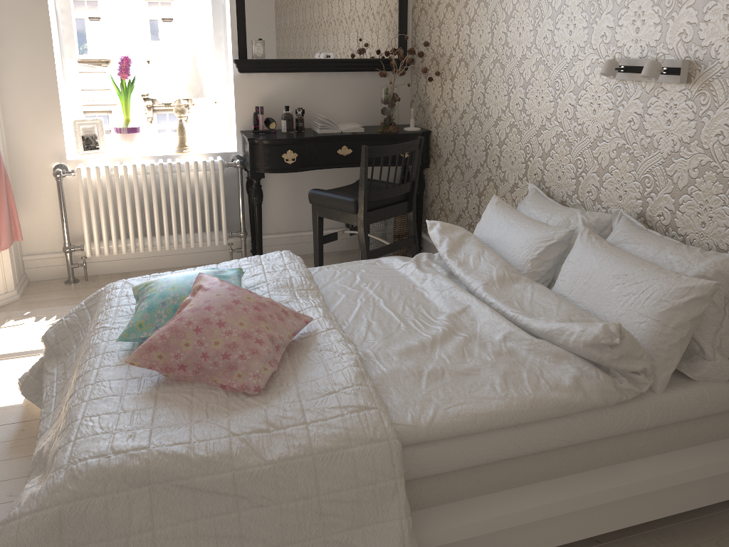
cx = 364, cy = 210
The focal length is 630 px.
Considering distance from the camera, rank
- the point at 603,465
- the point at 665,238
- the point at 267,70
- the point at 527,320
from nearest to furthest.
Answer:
the point at 603,465 → the point at 527,320 → the point at 665,238 → the point at 267,70

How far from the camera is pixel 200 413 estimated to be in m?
1.42

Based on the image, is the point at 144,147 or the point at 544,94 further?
the point at 144,147

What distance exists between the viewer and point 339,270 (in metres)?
2.40

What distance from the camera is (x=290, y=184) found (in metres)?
3.97

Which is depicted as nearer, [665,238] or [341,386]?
[341,386]

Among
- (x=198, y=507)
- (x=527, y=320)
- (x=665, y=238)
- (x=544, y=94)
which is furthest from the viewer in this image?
(x=544, y=94)

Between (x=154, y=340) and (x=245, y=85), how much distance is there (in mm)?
2438

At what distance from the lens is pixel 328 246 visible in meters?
4.14

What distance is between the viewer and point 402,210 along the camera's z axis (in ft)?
10.9

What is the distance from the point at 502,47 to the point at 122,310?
6.62 ft

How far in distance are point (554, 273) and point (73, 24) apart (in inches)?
119

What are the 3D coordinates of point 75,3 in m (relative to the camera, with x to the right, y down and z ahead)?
(-1.65, -1.18, 3.60)

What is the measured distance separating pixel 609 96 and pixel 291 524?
1.77 m

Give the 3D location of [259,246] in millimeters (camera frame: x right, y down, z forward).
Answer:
(-615, 214, 3677)

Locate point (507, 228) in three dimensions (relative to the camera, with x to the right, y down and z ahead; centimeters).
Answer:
(54, 7, 239)

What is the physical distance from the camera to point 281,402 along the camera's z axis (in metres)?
1.43

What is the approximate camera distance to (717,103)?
1.82 metres

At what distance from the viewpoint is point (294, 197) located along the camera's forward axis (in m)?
4.00

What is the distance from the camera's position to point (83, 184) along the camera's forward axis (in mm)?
3490

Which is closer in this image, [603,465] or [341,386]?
[341,386]

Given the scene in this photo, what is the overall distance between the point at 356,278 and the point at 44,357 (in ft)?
3.61

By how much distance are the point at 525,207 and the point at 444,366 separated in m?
1.07
